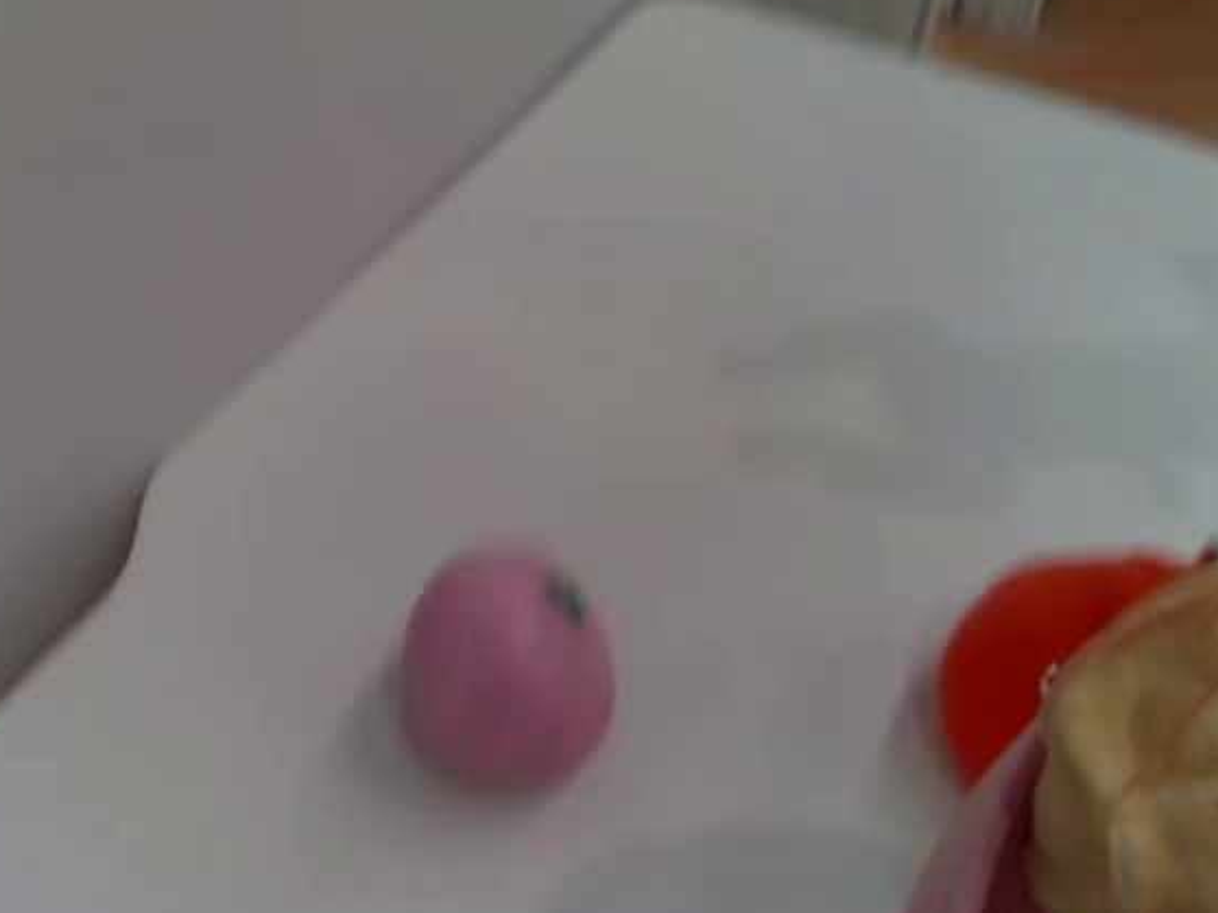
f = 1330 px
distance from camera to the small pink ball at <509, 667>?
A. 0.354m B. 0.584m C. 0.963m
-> A
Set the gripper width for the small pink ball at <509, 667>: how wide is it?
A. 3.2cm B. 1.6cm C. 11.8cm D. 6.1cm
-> D
